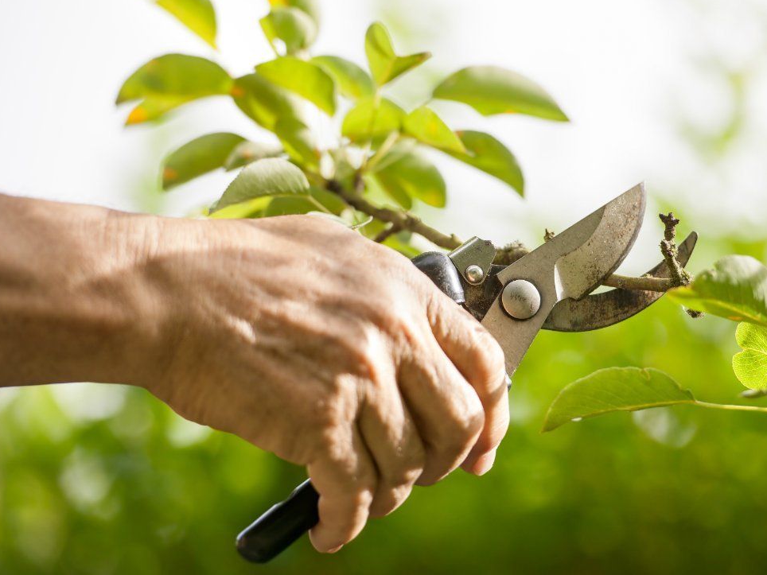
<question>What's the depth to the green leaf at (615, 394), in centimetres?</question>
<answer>It's roughly 40.3 cm from the lens.</answer>
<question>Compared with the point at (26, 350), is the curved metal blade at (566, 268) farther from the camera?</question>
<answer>Yes.</answer>
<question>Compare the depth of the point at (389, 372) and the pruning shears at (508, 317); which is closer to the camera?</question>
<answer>The point at (389, 372), it seems.</answer>
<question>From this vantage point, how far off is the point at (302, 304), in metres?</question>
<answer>It's 0.387 m away.</answer>
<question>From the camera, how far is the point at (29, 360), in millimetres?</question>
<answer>That's 367 mm.</answer>
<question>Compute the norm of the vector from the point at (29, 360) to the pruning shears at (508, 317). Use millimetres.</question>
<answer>It comes to 185 mm.</answer>
